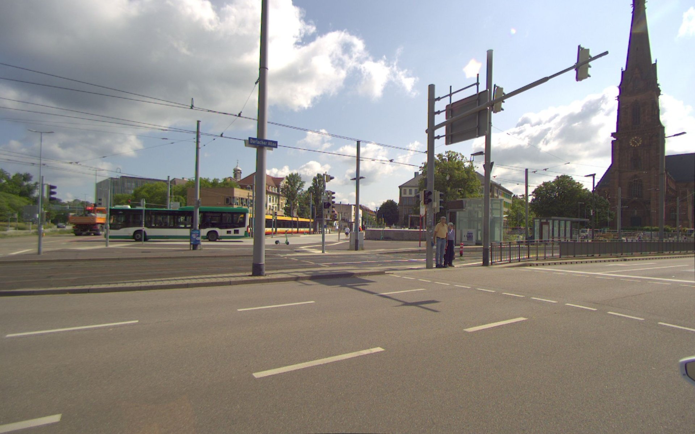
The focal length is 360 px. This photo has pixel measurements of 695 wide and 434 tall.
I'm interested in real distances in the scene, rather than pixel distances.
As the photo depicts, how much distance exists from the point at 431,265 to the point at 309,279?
19.5 feet

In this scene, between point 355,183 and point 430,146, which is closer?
point 430,146

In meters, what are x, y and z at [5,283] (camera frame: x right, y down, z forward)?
(-8.45, 1.50, 8.74)

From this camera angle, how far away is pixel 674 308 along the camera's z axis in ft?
20.8

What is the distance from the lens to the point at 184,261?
14.5 meters

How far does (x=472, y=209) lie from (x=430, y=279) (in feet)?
80.4

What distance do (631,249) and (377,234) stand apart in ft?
83.0

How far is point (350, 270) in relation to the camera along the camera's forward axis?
11157 mm

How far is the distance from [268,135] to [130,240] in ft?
77.0

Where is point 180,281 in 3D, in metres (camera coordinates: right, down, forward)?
(-4.13, 1.45, 8.66)

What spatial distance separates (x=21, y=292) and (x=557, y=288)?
11.7 m

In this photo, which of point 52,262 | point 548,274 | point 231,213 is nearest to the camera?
point 548,274

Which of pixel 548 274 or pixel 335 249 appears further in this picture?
pixel 335 249

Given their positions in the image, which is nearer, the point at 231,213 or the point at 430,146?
the point at 430,146

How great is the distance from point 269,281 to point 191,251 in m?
10.4

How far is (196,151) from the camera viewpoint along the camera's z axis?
2211 cm

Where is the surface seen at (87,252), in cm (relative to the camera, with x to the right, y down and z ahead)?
(-1251, 151, 1700)

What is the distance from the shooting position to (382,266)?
44.4ft

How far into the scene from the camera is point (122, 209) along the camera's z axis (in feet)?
102

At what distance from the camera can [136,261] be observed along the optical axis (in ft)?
47.3

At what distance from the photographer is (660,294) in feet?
25.6

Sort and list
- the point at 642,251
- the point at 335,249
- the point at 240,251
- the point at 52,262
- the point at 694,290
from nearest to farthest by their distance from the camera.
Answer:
the point at 694,290
the point at 52,262
the point at 240,251
the point at 335,249
the point at 642,251

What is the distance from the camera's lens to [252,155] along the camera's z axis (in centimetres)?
1022
